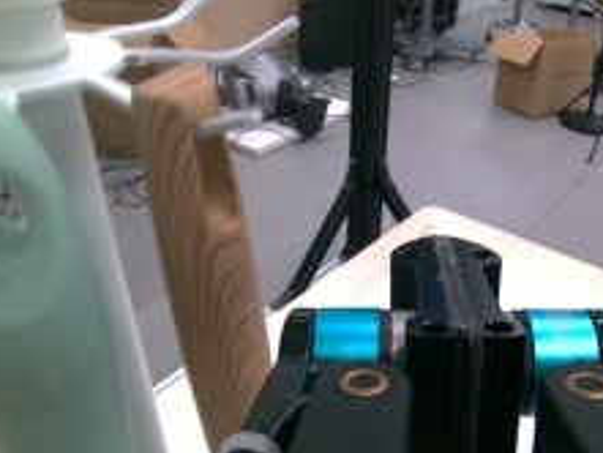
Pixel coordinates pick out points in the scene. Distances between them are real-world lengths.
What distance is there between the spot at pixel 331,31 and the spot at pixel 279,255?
193 centimetres
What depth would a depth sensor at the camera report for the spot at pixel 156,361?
154 centimetres
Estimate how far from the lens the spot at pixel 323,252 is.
176 centimetres
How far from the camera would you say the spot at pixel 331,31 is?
343 centimetres
